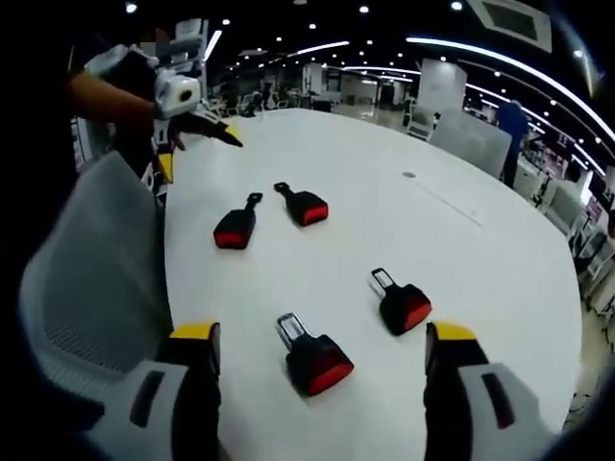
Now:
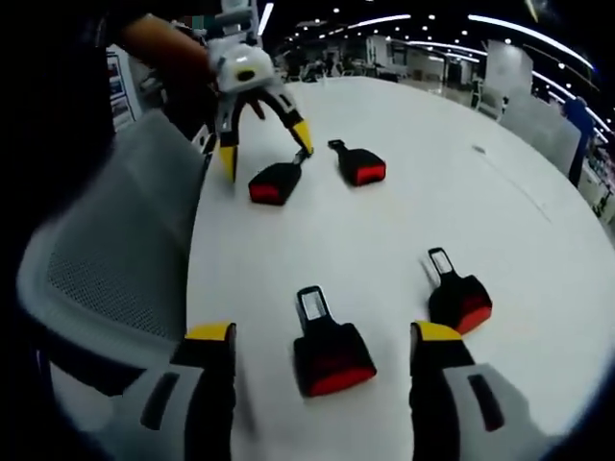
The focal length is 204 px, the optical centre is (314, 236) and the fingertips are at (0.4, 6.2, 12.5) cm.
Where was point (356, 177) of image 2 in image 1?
[304, 218]
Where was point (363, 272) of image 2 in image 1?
[323, 296]
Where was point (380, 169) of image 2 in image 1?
[323, 209]
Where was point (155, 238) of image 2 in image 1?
[125, 289]
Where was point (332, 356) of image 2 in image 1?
[319, 359]
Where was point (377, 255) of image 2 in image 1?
[331, 281]
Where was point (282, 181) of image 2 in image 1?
[243, 229]
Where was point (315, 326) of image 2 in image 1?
[299, 341]
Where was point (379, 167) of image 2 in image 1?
[322, 208]
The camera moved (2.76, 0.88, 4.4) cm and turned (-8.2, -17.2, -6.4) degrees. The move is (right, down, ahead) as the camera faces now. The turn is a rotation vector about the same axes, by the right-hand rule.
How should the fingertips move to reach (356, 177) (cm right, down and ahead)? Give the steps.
Same point in image 1: (304, 218)
Lens distortion: too large to triangulate
Estimated depth ≈ 24.9 cm
Right of the camera ≈ 5.4 cm
Down from the camera ≈ -7.6 cm
From the fingertips = (right, down, depth) - fingertips = (5.4, -7.6, 24.9) - (0.4, 6.2, 12.5) = (5.0, -13.8, 12.4) cm
Between the fingers? no
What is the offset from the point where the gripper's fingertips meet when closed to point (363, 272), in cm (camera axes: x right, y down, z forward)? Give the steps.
Same point in image 1: (323, 296)
Lens distortion: too large to triangulate
Estimated depth ≈ 18.2 cm
Right of the camera ≈ 4.5 cm
Down from the camera ≈ 3.3 cm
From the fingertips = (right, down, depth) - fingertips = (4.5, 3.3, 18.2) - (0.4, 6.2, 12.5) = (4.1, -2.9, 5.7) cm
Between the fingers? no
